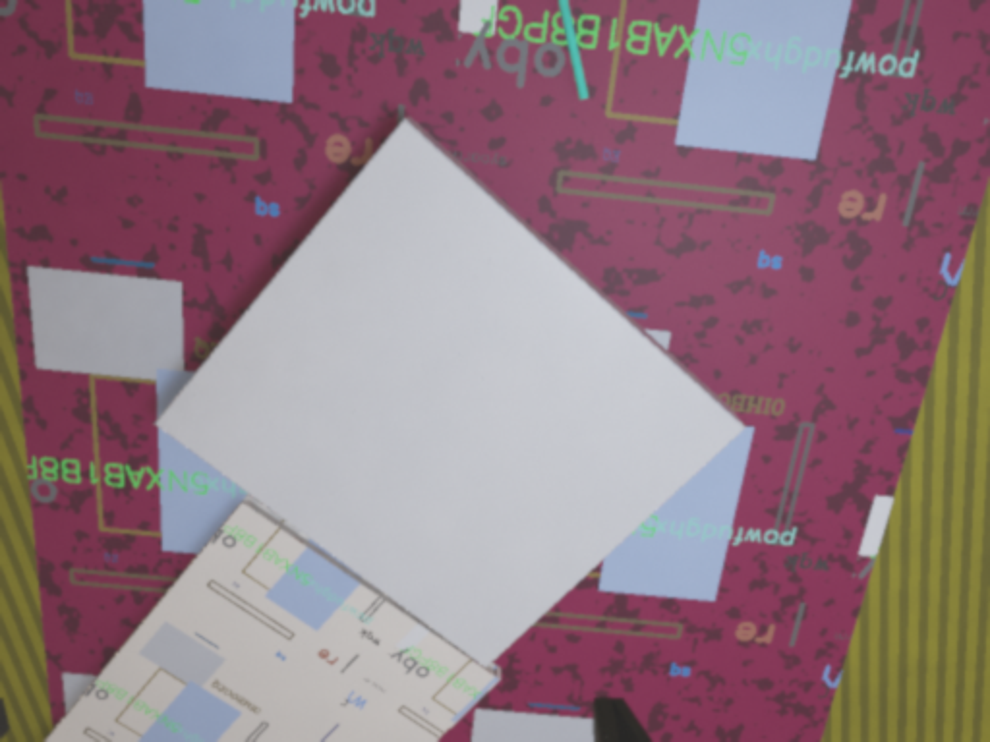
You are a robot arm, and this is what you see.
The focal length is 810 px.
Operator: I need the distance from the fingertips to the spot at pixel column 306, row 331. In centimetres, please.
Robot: roughly 24.2 centimetres
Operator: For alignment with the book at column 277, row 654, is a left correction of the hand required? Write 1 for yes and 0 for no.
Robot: 1
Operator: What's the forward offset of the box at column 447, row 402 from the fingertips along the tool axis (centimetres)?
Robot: roughly 23.6 centimetres
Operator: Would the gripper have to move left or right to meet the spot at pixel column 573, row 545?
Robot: right
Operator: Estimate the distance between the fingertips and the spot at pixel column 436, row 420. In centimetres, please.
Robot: roughly 24.2 centimetres
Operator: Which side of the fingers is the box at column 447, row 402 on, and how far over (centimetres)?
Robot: 0.4 centimetres right
